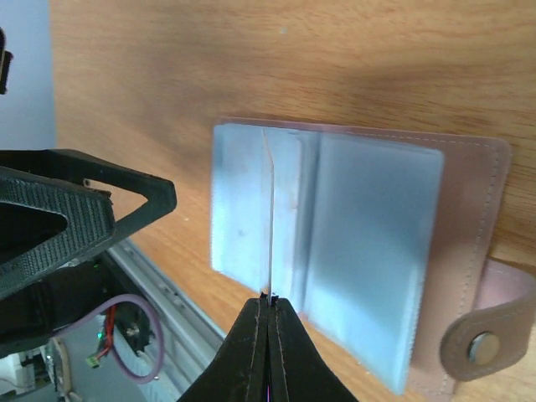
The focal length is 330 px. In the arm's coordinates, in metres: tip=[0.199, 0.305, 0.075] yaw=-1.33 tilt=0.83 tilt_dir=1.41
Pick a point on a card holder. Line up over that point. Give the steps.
Card holder: at (368, 251)
Where the gripper would land: (364, 267)
Gap right in the picture ≈ 0.002 m
Gap up in the picture ≈ 0.007 m
Picture right, in the arm's axes = (cos(yaw), sin(yaw)) = (cos(-1.33), sin(-1.33)) = (0.238, -0.971)
Picture up, in the arm's axes = (-sin(yaw), cos(yaw)) = (0.971, 0.238)
Move = gap right * picture right + gap up * picture up = 0.002 * (0.238, -0.971) + 0.007 * (0.971, 0.238) = (0.007, 0.000) m
Goal = tip + move = (0.199, 0.305) + (0.007, 0.000) = (0.206, 0.305) m
Distance to move = sqrt(0.007^2 + 0.000^2) = 0.007 m
Lined up before moving (within 0.02 m)? 0.007 < 0.02, so yes
